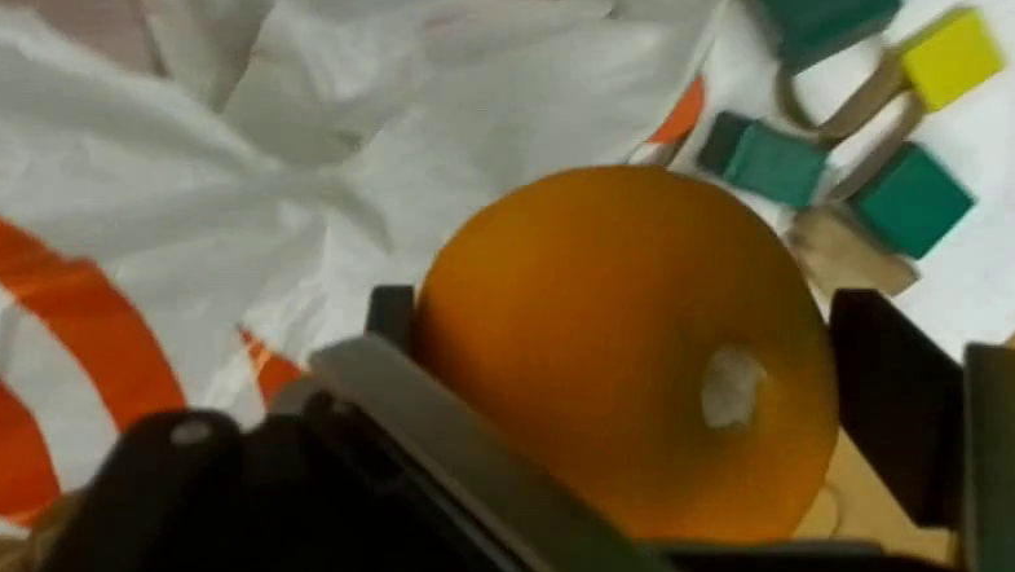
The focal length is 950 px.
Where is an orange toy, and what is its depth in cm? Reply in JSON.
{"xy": [608, 351], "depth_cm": 14.3}
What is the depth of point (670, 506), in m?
0.144
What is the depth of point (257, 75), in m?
0.332
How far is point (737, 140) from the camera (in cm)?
35.1
